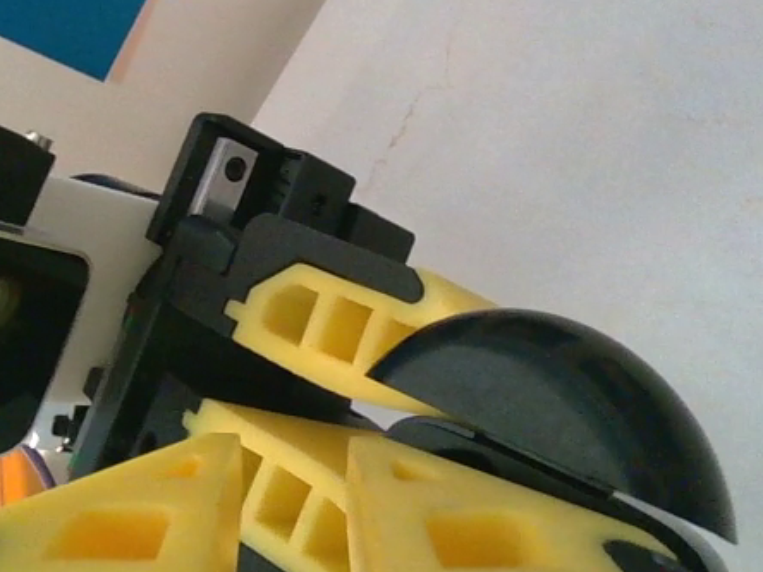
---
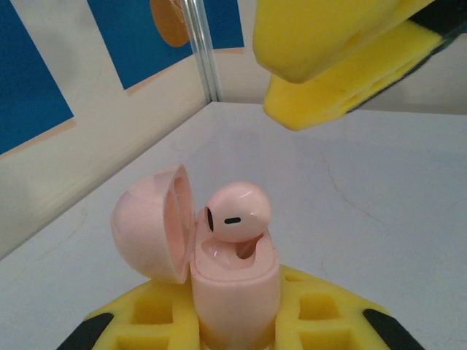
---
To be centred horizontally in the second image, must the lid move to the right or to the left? right
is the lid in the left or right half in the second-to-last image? right
